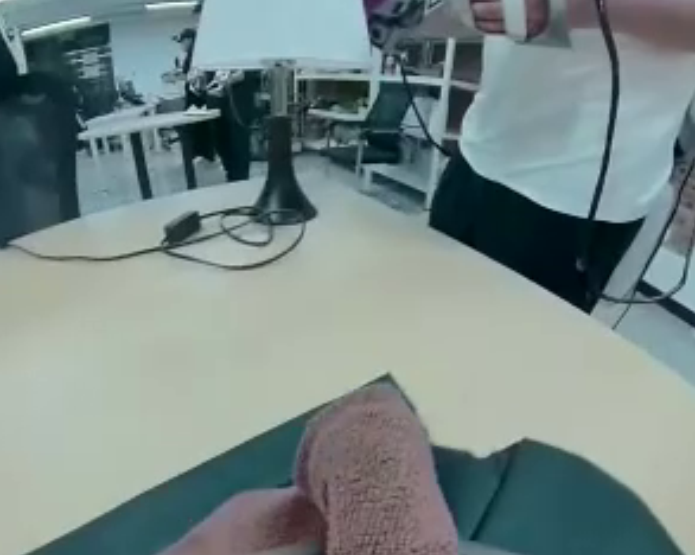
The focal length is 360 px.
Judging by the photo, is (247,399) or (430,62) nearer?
(247,399)

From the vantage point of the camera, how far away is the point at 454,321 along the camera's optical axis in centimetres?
30.6

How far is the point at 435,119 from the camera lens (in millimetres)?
2939

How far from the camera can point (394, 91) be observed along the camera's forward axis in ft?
9.921

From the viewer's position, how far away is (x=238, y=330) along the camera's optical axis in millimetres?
286

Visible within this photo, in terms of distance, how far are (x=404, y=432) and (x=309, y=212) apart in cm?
45.8

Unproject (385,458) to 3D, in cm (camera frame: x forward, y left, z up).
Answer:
(8.7, -1.0, -4.8)

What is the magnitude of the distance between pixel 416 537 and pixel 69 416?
0.248 metres

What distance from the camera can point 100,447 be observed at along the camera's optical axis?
0.594ft

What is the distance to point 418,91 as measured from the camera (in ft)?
9.818

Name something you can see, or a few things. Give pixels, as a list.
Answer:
- backpack (572,518)

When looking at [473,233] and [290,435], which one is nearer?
[290,435]

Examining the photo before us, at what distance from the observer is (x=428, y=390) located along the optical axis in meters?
0.230

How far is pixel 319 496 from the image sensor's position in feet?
0.288

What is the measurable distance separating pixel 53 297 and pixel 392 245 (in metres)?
0.392

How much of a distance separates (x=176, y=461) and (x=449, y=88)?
317.8cm

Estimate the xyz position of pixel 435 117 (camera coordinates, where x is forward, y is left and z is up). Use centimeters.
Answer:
(292.8, -69.7, 135.1)

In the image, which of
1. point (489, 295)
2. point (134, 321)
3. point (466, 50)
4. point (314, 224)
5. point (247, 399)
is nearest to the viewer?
point (247, 399)
